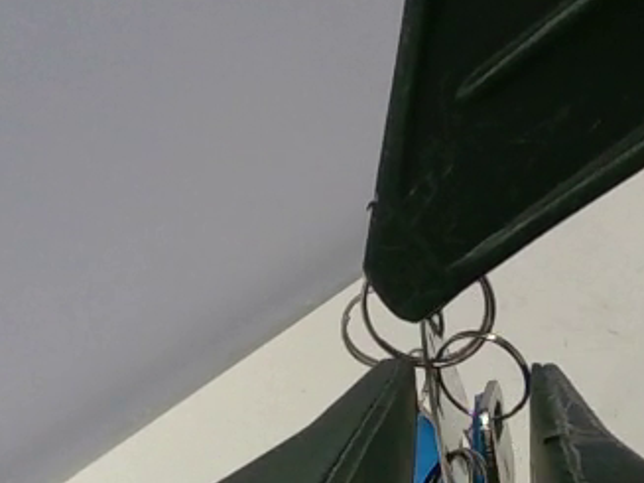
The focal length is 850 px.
how far the spot at pixel x=402, y=269 from the spot at pixel x=134, y=18
In centimeters, please. No need to be exact. Just the number. -> 63
In the actual world, the spot at pixel x=164, y=239 is how far from the spot at pixel x=115, y=50? In centimeters, please. No need to be exact. Just the number. -> 16
Compare the depth of the spot at pixel x=164, y=239 and the spot at pixel x=578, y=377; which is closer to the camera? -> spot at pixel x=578, y=377
Need the farther of the spot at pixel x=625, y=387 and the spot at pixel x=134, y=18 from the camera. -> spot at pixel x=134, y=18
